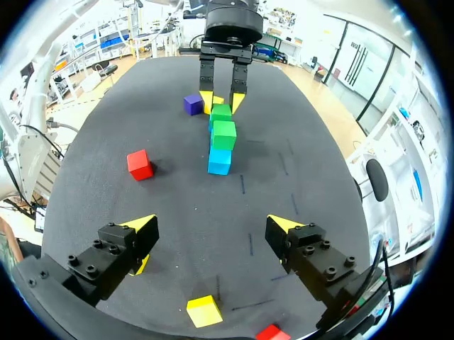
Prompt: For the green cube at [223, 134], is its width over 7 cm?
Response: no

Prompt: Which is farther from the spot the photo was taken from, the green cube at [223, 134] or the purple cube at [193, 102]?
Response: the purple cube

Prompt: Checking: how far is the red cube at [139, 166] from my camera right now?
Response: about 18.5 cm

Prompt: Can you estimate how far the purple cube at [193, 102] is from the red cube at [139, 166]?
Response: about 16.4 cm

